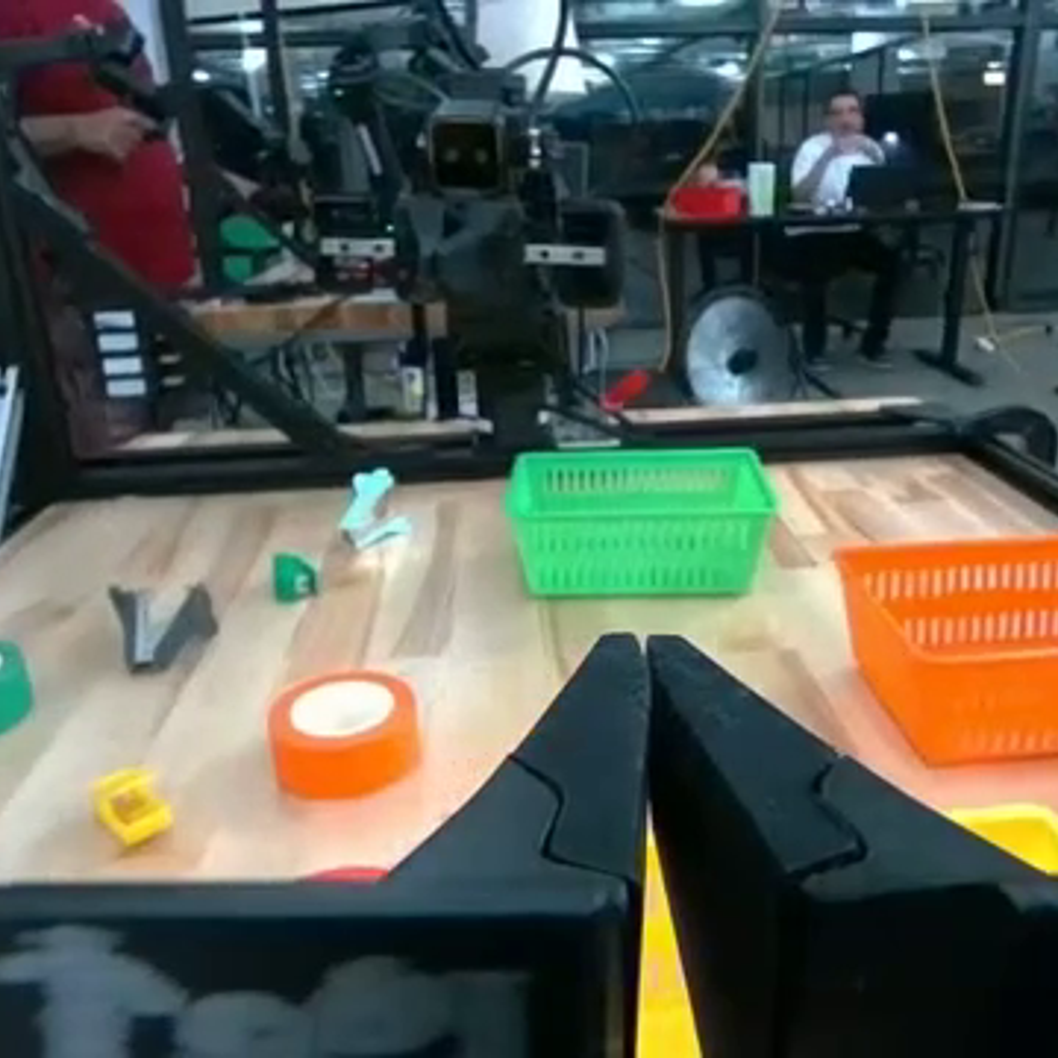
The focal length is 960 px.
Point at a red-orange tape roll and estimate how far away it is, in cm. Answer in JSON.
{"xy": [345, 718], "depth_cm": 40.5}
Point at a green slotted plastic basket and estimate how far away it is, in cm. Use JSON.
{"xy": [639, 524], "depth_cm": 52.3}
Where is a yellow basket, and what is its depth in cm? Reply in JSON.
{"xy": [1024, 827], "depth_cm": 26.9}
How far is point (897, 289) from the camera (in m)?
4.205
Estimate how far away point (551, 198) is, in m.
0.577
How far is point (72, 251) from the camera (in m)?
0.699
